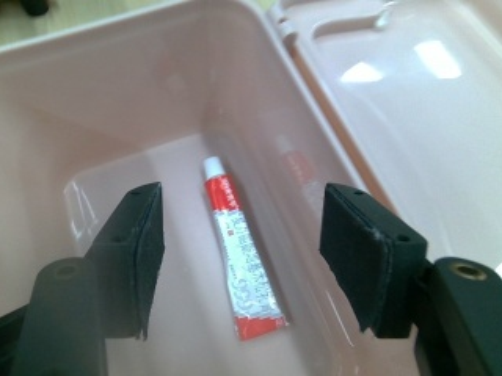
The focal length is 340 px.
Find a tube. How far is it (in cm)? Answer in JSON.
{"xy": [237, 249], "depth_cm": 23.5}
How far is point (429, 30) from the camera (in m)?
0.203
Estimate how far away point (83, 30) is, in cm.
16.8
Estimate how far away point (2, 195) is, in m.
0.171
